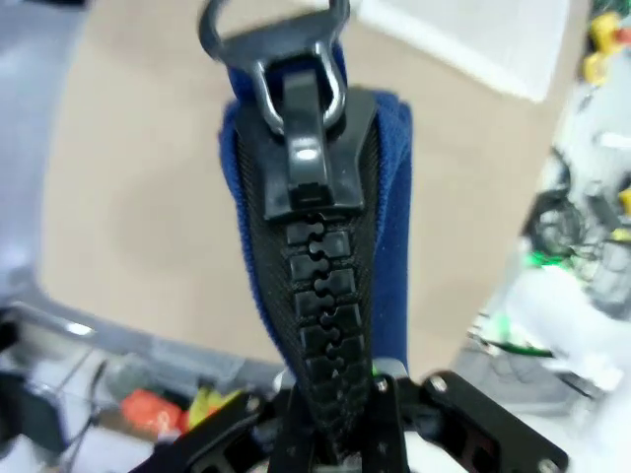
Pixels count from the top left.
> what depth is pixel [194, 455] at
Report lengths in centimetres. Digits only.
7.8
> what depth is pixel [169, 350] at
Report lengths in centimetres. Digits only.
143.1
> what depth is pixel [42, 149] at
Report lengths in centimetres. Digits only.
106.2
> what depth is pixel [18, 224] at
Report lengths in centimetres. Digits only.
114.4
